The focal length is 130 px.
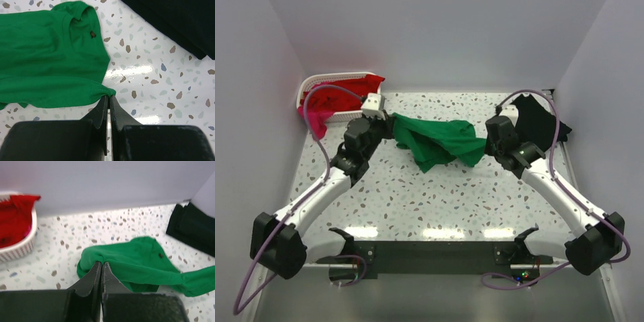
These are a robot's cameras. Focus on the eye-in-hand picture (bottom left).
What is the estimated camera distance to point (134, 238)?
1.679 ft

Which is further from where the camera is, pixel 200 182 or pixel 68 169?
pixel 200 182

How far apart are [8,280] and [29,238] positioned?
0.135 m

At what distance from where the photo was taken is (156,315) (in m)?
0.030

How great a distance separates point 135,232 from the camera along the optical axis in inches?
21.29

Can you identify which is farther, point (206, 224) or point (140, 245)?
point (206, 224)

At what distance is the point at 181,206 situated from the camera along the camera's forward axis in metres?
0.653

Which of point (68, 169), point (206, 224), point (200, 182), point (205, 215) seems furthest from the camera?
point (200, 182)

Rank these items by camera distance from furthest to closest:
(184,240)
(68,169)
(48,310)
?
(184,240), (68,169), (48,310)

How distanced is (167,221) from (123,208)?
0.214 metres

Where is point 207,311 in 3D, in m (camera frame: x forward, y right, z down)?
(0.400, 0.302, 0.212)

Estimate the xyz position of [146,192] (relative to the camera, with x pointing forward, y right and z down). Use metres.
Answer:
(0.624, 0.179, -0.242)

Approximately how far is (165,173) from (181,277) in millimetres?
473

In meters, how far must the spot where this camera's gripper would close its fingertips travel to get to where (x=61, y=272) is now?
0.289

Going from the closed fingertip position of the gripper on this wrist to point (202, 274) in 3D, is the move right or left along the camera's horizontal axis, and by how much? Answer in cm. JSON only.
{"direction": "right", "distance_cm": 22.4}

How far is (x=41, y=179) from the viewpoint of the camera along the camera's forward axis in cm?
43.3

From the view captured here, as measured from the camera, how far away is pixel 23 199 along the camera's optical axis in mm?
399

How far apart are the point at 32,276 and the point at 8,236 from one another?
134mm

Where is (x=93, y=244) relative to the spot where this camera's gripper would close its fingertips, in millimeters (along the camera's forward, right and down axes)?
(324, -52, -19)

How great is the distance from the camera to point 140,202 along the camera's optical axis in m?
0.658

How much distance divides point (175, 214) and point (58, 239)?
1.774ft

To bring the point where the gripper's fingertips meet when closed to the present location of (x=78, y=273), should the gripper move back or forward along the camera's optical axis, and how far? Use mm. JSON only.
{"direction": "forward", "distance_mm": 242}

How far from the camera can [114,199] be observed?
59.2 cm

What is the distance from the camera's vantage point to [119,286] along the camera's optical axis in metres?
0.080

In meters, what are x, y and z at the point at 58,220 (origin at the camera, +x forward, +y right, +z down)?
(0.507, -0.201, -0.085)

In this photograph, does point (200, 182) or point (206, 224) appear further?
point (200, 182)

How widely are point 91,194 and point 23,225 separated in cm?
27.6
